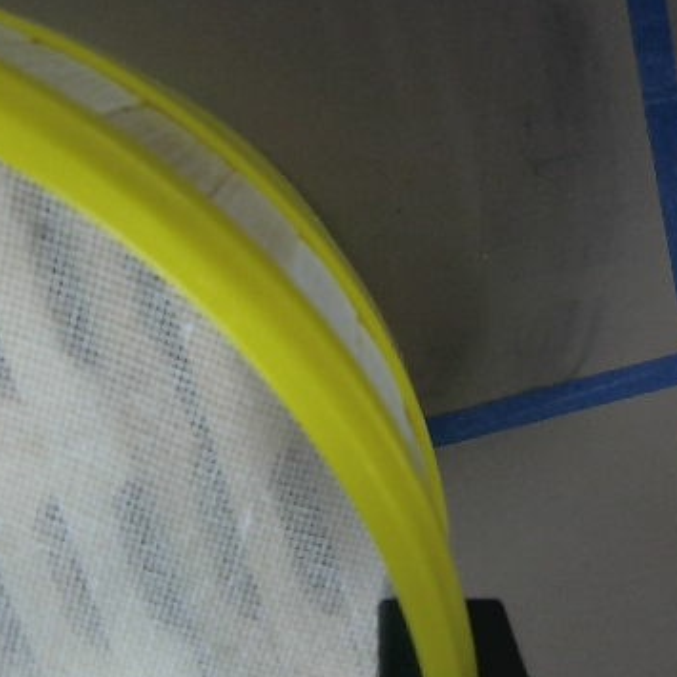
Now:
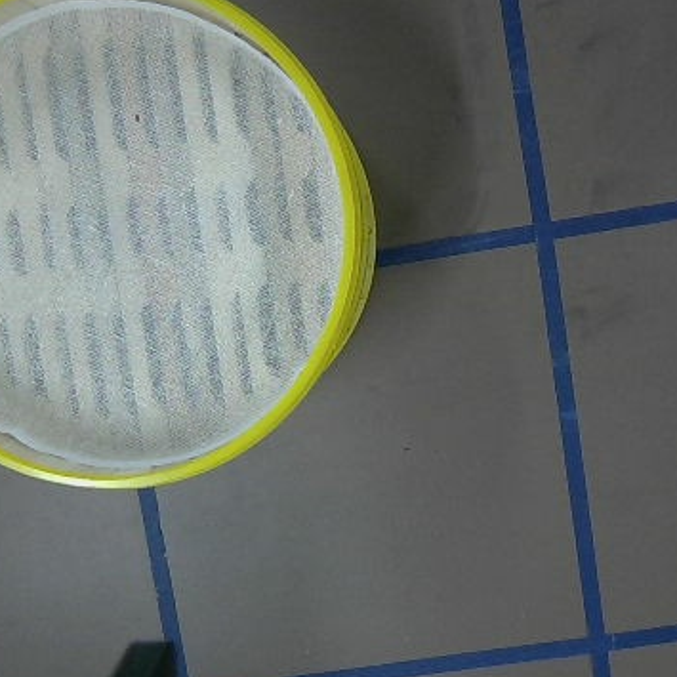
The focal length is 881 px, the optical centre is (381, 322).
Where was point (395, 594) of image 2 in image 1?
out of view
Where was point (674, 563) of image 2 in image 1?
out of view
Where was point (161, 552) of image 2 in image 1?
out of view
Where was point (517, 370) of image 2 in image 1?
[662, 593]
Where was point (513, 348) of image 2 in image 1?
[655, 559]
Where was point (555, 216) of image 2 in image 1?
out of view
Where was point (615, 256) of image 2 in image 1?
out of view
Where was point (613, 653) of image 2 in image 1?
out of view
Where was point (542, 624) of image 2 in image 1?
out of view
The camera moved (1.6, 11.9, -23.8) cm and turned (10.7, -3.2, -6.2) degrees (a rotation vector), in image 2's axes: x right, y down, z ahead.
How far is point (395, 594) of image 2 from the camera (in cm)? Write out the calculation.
In image 1: out of view, so can't triangulate
Depth by eye: about 50.8 cm
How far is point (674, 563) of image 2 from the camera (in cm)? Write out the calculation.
In image 1: out of view, so can't triangulate
Depth by eye: about 49.9 cm
